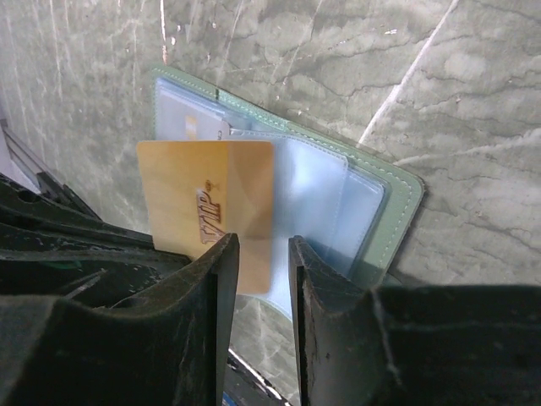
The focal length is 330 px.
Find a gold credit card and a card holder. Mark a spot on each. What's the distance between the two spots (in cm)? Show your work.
Gold credit card: pixel (207, 189), depth ~ 15.1 cm
Card holder: pixel (352, 203), depth ~ 12.8 cm
Difference in the image plane ~ 6.1 cm
Depth difference = 15.1 - 12.8 = 2.3 cm
Total distance = sqrt(difference in the image plane**2 + depth difference**2) = sqrt(6.1**2 + 2.3**2) = 6.5 cm
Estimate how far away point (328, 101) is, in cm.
12.3
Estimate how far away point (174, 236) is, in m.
0.155
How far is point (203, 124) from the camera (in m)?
0.170
